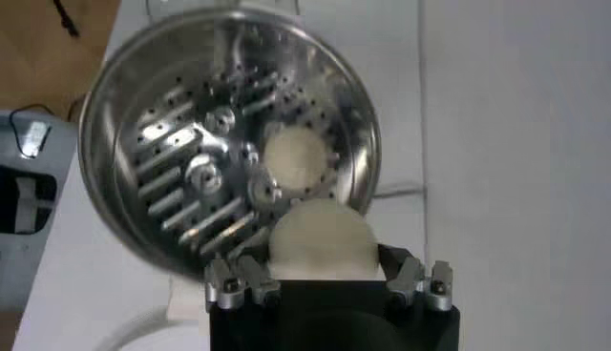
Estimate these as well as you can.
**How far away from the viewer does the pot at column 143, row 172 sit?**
35.1 cm

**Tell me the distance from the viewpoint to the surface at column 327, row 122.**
41.2 cm

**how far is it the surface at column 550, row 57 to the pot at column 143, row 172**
71.2 cm

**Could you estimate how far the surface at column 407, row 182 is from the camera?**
59.6 cm

